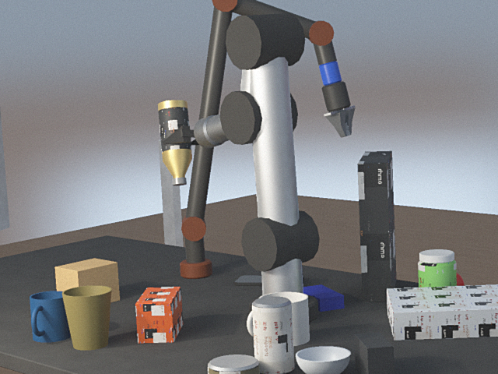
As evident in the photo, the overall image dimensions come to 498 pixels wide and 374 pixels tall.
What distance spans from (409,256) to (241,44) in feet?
13.761

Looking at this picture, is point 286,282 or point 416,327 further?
point 286,282

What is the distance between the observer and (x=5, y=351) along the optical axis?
2.283 meters

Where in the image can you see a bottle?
(174, 151)

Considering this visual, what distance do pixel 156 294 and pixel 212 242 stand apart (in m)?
4.698

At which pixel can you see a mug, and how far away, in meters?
(49, 317), 2.321 meters

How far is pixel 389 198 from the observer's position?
252.2cm

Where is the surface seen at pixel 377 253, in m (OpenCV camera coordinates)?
(0.260, 0.135, 2.496)

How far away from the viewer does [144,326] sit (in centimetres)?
228.1

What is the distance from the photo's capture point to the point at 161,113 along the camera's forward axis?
2.600 m

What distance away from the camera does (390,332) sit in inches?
89.60

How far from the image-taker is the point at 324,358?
206.6cm

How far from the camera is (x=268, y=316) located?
6.636 ft

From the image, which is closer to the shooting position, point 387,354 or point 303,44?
point 387,354

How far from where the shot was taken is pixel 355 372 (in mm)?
2037

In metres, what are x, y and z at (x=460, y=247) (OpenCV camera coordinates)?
(1.127, 0.322, 6.552)

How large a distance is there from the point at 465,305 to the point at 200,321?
20.81 inches

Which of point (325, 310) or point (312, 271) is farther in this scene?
point (312, 271)

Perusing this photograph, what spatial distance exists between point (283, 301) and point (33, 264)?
1193 mm
